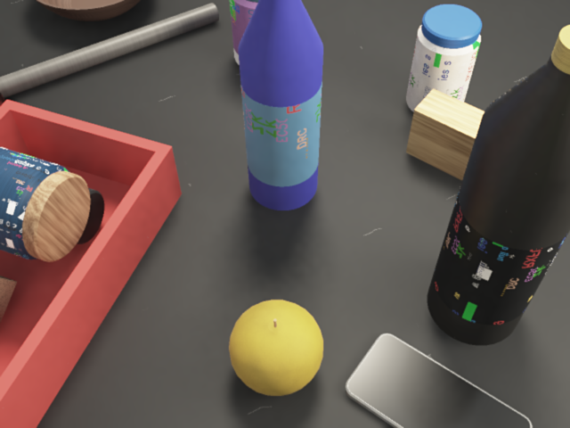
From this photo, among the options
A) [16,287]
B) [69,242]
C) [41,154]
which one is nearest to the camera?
[69,242]

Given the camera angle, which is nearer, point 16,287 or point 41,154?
point 16,287

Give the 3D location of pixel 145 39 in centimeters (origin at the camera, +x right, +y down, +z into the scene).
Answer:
(-18.4, -23.0, 86.6)

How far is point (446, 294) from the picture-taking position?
58.1 cm

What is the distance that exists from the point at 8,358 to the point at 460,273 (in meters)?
0.41

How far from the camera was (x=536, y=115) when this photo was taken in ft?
1.36

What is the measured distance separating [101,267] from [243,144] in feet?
0.81

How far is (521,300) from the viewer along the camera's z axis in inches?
21.67

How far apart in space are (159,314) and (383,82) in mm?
414

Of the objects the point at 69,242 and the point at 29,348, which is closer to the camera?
the point at 29,348

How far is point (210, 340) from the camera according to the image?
2.018 ft

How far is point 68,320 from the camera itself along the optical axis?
56.6cm

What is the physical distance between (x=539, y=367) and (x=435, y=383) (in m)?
0.10

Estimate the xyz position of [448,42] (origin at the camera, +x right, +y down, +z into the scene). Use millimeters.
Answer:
(174, -183, 699)

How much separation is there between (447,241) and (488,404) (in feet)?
0.48

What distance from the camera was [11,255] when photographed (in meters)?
0.67

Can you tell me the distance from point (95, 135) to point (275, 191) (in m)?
0.20

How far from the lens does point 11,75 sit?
2.665 ft

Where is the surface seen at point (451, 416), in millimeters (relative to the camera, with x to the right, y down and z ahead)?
(142, 173, 559)

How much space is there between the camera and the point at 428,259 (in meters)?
0.67

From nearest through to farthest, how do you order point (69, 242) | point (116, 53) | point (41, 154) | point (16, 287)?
1. point (69, 242)
2. point (16, 287)
3. point (41, 154)
4. point (116, 53)

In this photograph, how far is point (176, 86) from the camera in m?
0.83
